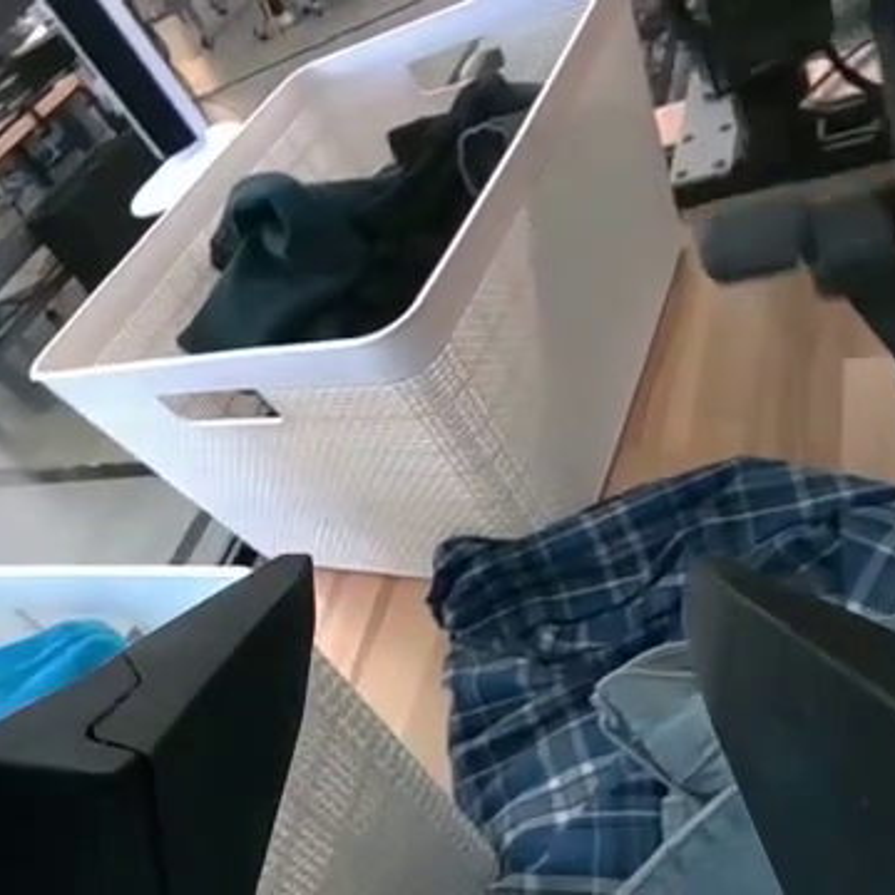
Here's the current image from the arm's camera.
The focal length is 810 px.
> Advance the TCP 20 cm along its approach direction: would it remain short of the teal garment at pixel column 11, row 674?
No.
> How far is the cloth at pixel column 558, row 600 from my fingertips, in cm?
Roughly 33.2 cm.
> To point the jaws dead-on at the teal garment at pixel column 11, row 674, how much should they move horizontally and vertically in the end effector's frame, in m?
0.180 m left / 0.135 m down.
